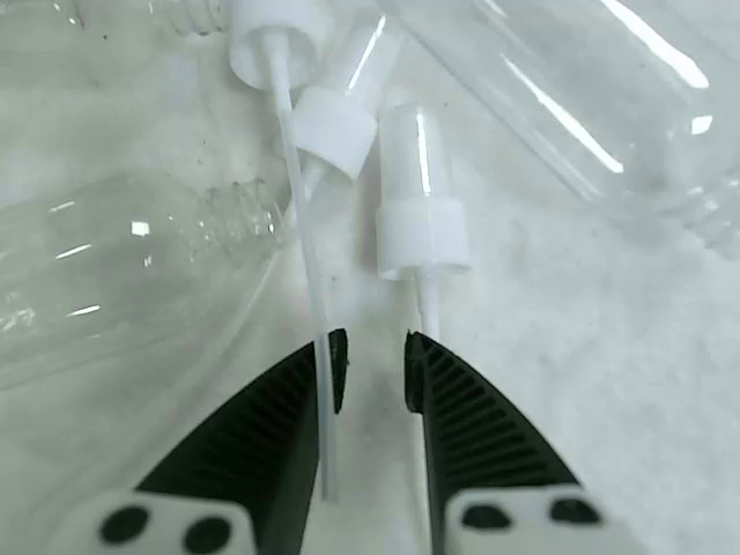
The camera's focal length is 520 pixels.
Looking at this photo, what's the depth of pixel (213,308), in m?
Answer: Approx. 0.139m.
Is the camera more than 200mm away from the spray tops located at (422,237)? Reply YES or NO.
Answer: NO.
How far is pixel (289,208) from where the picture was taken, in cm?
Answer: Approx. 13.9cm.
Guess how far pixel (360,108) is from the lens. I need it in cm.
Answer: Approx. 13.2cm.
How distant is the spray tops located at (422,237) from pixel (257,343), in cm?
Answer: Approx. 5.2cm.
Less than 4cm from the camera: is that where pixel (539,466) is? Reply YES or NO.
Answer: NO.
